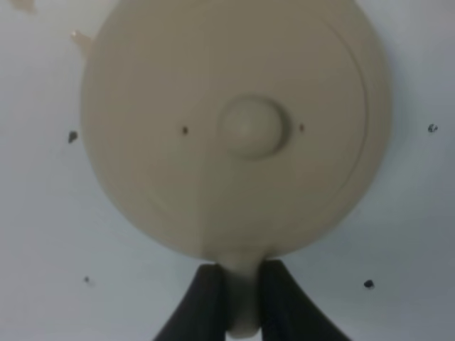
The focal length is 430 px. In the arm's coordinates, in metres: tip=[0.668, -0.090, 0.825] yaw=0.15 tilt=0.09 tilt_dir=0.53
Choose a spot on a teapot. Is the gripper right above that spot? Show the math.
Teapot: pixel (234, 128)
Going straight down, the gripper lands at: (221, 206)
Offset right in the image ≈ 0.005 m
Offset up in the image ≈ 0.031 m
Image right, in the arm's axes = (cos(yaw), sin(yaw)) = (cos(0.15), sin(0.15)) = (0.989, 0.149)
Image up, in the arm's axes = (-sin(yaw), cos(yaw)) = (-0.149, 0.989)
Move = offset right × image right + offset up × image up = 0.005 × (0.989, 0.149) + 0.031 × (-0.149, 0.989) = (0.000, 0.031) m
Goal = tip + move = (0.668, -0.090) + (0.000, 0.031) = (0.668, -0.059) m
Distance to move = √(0.000² + 0.031²) = 0.031 m
Lined up (within 0.02 m)? 0.031 ≥ 0.02, so no
